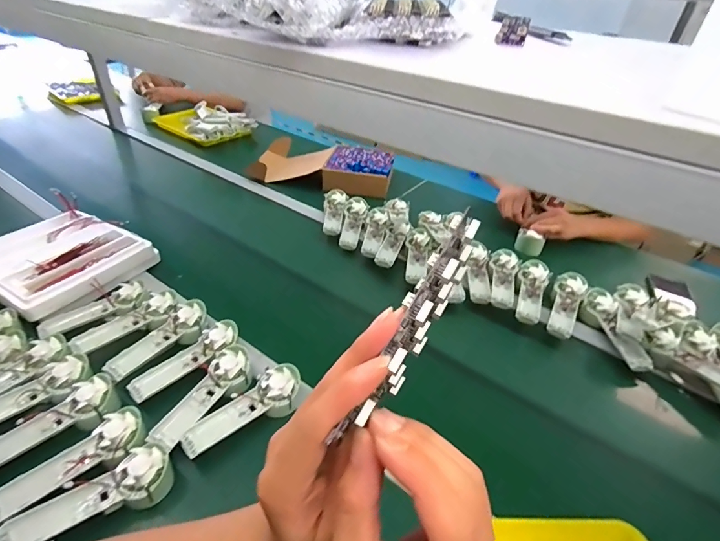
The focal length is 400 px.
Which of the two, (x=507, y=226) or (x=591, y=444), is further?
(x=507, y=226)

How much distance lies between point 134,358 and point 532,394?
639 millimetres

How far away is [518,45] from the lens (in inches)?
16.84

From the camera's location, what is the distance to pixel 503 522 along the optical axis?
21.36 inches

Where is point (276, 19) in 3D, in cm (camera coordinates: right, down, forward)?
(-7.6, -22.9, 36.5)

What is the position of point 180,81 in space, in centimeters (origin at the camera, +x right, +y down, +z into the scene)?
(-78.6, -82.5, 175.1)

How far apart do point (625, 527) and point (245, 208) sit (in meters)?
1.52

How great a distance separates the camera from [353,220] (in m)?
1.01

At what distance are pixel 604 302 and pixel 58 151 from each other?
84.28 inches

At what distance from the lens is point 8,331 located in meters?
0.66

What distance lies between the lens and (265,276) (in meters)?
1.16

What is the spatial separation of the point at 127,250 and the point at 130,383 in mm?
324

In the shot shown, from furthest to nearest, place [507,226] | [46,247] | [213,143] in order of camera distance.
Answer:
[213,143] > [507,226] > [46,247]

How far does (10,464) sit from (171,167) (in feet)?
4.28

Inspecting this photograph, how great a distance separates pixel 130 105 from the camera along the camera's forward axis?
1.79 metres

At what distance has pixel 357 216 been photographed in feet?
3.33

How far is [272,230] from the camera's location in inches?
67.65

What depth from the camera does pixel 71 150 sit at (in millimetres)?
1764

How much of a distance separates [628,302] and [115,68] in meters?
1.89

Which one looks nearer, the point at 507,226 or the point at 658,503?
the point at 658,503

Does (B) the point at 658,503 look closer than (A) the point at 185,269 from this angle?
Yes

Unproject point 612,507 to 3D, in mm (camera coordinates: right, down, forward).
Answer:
(360, 338, 572)

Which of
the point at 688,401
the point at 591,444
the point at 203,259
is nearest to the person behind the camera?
the point at 591,444
